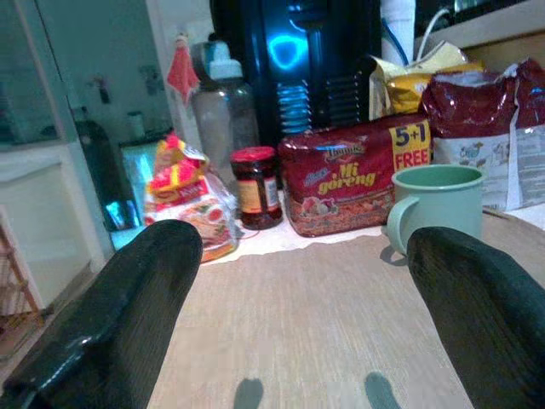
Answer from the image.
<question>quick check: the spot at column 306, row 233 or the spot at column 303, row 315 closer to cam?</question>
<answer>spot at column 303, row 315</answer>
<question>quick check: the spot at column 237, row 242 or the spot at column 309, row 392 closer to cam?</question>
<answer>spot at column 309, row 392</answer>
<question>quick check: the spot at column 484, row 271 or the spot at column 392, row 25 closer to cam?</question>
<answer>spot at column 484, row 271</answer>
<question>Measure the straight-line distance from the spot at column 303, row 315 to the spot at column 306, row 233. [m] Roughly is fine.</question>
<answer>0.16</answer>
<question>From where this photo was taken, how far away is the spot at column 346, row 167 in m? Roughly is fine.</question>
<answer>0.42</answer>
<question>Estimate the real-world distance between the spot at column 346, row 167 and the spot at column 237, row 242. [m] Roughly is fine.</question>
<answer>0.17</answer>
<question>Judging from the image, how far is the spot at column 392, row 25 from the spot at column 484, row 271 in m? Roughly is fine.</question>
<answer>0.63</answer>
